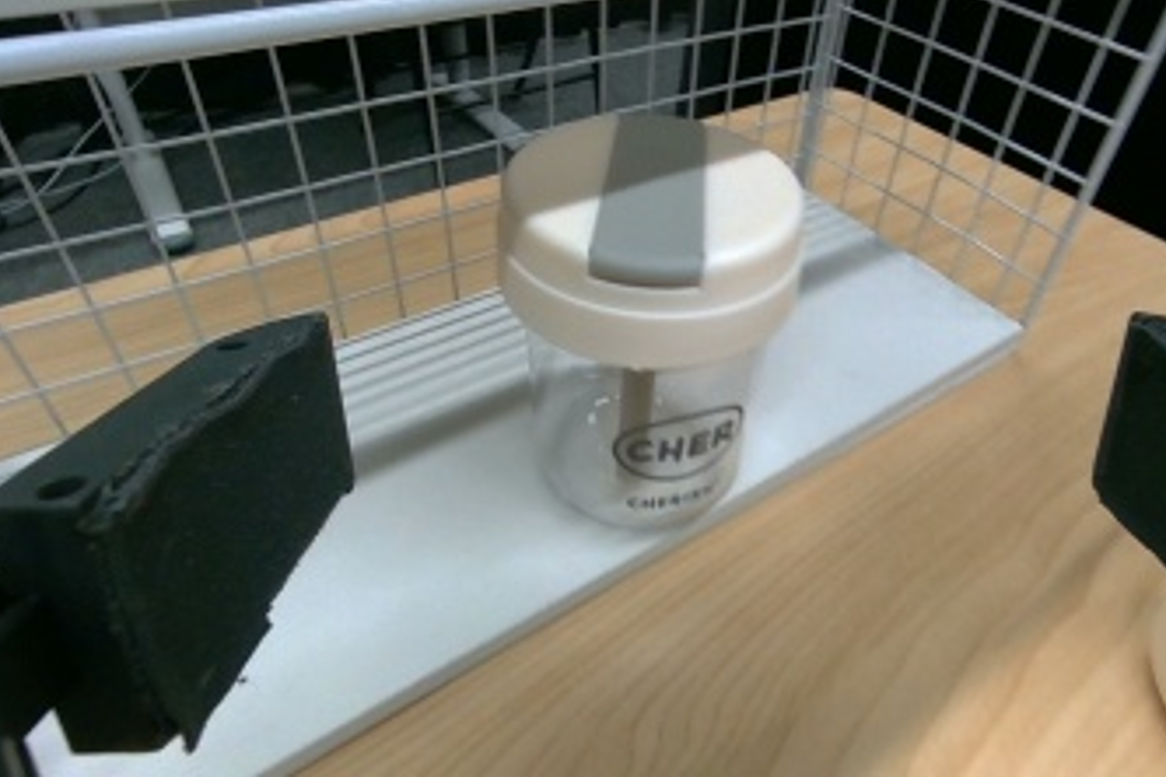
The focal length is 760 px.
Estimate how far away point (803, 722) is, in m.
0.23
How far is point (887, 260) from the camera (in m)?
0.39
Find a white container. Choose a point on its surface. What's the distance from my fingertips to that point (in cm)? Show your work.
Where the fingertips would meet: at (736, 371), depth ≈ 11.2 cm
White container: at (649, 239), depth ≈ 17.4 cm
Forward = object depth - fingertip depth = 17.4 - 11.2 = 6.2 cm
Right of the fingertips ≈ -1.4 cm
Down from the fingertips ≈ -2.9 cm
Total distance = √(forward² + right² + down²) = √(6.2² + (-1.4)² + (-2.9)²) = 7.0 cm
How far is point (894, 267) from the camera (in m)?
0.39
